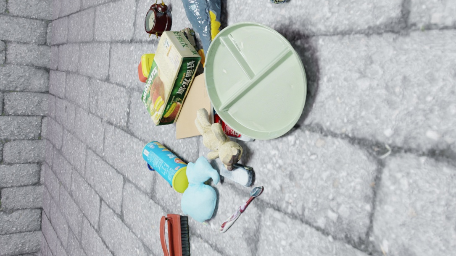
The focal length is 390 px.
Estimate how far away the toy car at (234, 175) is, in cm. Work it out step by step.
Edge pixels: (218, 167), (253, 178)
Actual span ≈ 7.9 cm
Span in the image = √((253 − 218)² + (178 − 167)²) = 37 px
Depth = focal length × actual span / span in the image = 390 × 7.9 / 37 = 83.3 cm
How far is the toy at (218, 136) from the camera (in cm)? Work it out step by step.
Edge pixels: (196, 112), (240, 159)
Actual span ≈ 13.8 cm
Span in the image = √((240 − 196)² + (159 − 112)²) = 64 px
Depth = focal length × actual span / span in the image = 390 × 13.8 / 64 = 84.1 cm
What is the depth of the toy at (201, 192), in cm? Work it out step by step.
Edge pixels: (205, 158), (195, 220)
Actual span ≈ 15.2 cm
Span in the image = √((205 − 195)² + (220 − 158)²) = 63 px
Depth = focal length × actual span / span in the image = 390 × 15.2 / 63 = 94.1 cm
